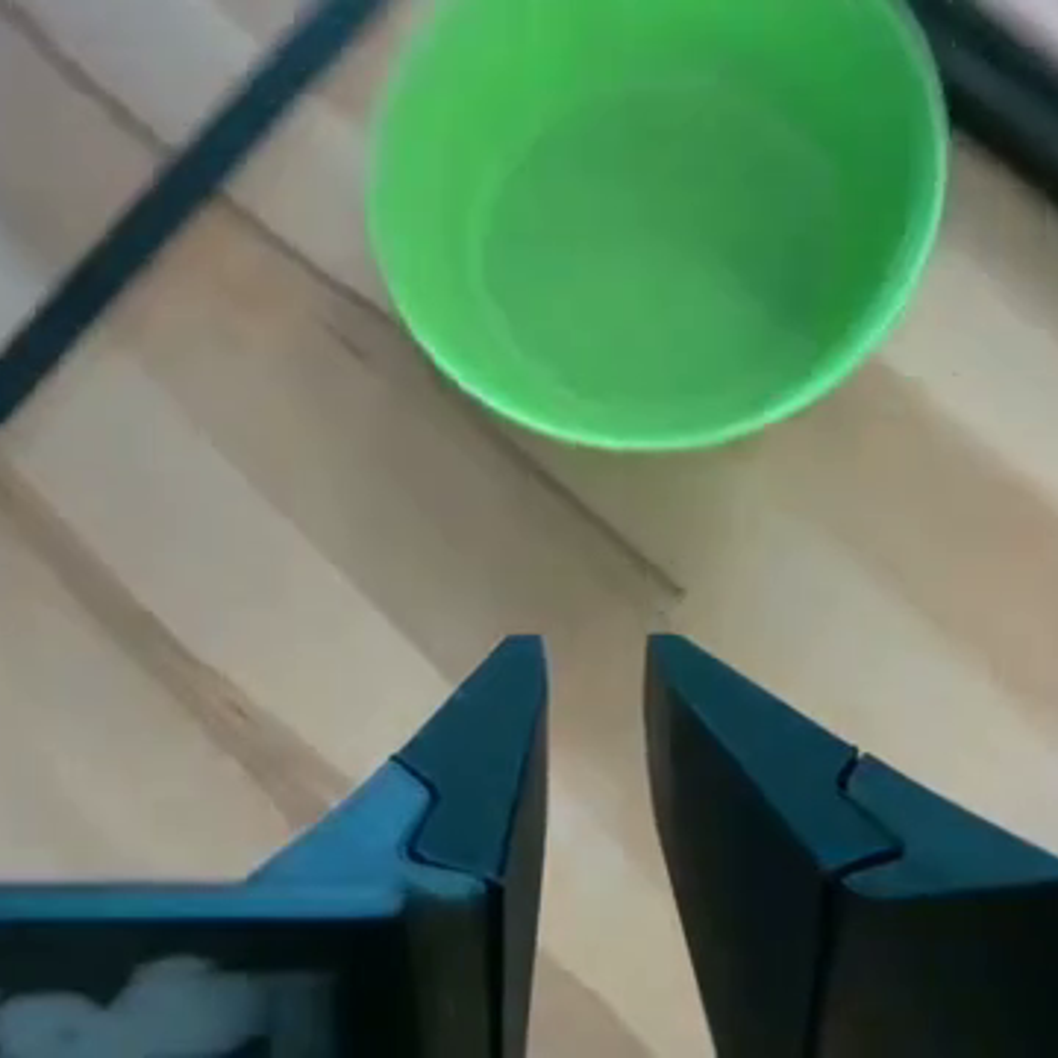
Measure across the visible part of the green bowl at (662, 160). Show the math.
Physical size ~ 11.5 cm
Edge pixels: (371, 224), (936, 224)
Size in the image = 936 - 371 = 565 px
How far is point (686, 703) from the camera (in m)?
0.090
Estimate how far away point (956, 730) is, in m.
0.220
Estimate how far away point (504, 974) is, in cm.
6.1
